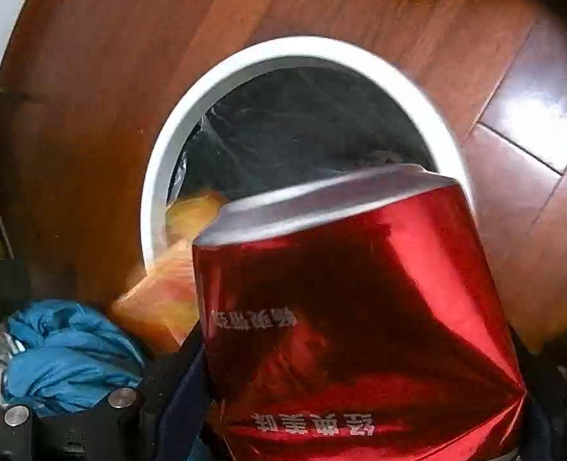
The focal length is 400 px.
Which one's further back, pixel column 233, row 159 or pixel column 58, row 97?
Pixel column 58, row 97
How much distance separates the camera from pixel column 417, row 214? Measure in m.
About 0.076 m
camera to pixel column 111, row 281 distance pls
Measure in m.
About 0.781 m
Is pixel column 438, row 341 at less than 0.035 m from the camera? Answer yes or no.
No
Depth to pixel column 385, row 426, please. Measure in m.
About 0.076 m
